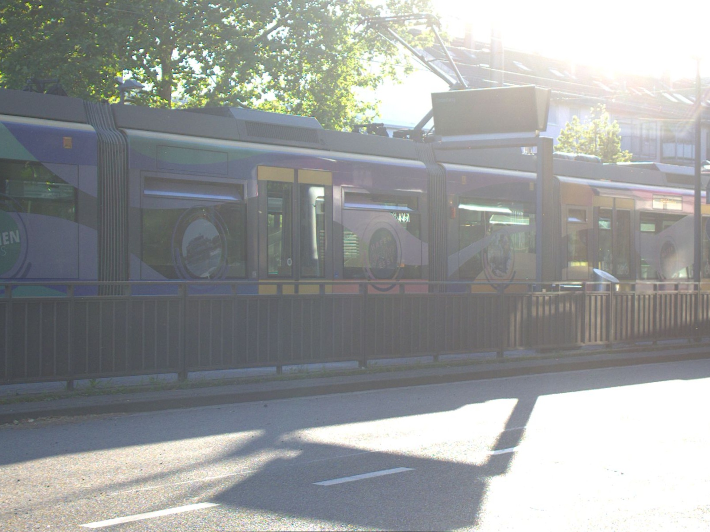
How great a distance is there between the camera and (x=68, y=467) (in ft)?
33.8

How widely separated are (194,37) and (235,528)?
29.0 metres

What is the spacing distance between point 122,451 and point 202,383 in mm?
3453

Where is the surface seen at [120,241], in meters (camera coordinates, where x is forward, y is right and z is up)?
(17.27, -2.66, 0.28)

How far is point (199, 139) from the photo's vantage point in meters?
18.4

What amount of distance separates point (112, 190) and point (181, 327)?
344 centimetres

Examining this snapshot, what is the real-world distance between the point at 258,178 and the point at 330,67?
68.1 feet

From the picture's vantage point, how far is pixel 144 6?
1427 inches

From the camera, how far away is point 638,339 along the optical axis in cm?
2163

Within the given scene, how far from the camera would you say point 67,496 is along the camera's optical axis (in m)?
9.15

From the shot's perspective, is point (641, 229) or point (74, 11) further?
point (74, 11)

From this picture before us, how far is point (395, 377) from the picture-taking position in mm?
16732

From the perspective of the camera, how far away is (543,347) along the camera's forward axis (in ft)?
64.1

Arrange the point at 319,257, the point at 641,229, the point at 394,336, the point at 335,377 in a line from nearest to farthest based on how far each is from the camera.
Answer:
1. the point at 335,377
2. the point at 394,336
3. the point at 319,257
4. the point at 641,229

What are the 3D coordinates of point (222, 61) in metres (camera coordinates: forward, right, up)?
(36.99, -3.22, 4.95)

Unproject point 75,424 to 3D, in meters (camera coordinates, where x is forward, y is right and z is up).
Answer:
(12.37, -2.28, -1.29)

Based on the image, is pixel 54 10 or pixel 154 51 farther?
pixel 54 10

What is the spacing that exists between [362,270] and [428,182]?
2.02 meters

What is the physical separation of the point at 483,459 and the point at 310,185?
9.28 meters

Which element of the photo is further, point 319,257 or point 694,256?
point 694,256

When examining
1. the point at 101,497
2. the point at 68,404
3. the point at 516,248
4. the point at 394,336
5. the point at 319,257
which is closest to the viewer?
the point at 101,497

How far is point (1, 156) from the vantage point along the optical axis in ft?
52.3

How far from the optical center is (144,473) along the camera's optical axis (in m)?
10.1
